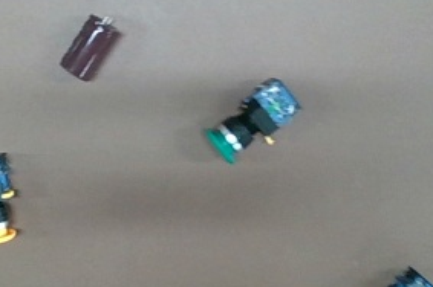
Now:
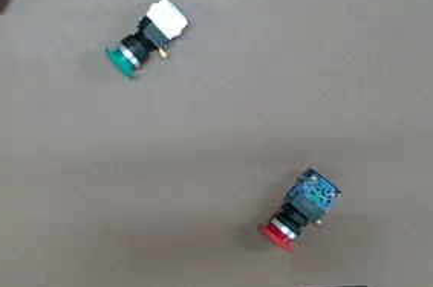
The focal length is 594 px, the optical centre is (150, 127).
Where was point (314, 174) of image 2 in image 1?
[418, 277]
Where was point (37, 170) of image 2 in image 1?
[117, 249]
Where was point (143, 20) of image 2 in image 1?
[250, 103]
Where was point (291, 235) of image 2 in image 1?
out of view
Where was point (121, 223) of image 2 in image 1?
out of view
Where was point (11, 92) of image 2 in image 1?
[95, 165]
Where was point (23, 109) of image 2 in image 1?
[107, 184]
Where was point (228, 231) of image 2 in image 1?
out of view
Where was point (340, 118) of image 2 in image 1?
out of view
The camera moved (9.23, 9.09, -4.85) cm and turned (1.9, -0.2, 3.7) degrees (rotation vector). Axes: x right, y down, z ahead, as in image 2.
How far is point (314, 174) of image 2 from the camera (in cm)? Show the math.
In image 1: (418, 277)
Lens distortion: small
With the camera's turn undone = (418, 277) rotated by (-1.9, 0.2, -3.7) degrees = (433, 280)
Shift in x = 433 - 314 = 119 px
Pixels from centre = 433 - 150 = 283 px
Depth = (focal length · move right - pixels from centre · move ahead) / shift = (594 · 9.23 - 283 · (-4.85)) / 119 = (5482.62 - (-1372.55)) / 119 = 6855.17 / 119 = 57.6 cm
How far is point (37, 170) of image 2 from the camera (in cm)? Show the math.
In image 1: (117, 249)
Lens distortion: small
With the camera's turn undone = (117, 249) rotated by (-1.9, 0.2, -3.7) degrees = (127, 271)
Shift in y = 271 - 170 = 101 px
Pixels from centre = 271 - 127 = 144 px
Depth = (focal length · move down - pixels from centre · move ahead) / shift = (594 · 9.09 - 144 · (-4.85)) / 101 = (5399.46 - (-698.4)) / 101 = 6097.86 / 101 = 60.4 cm
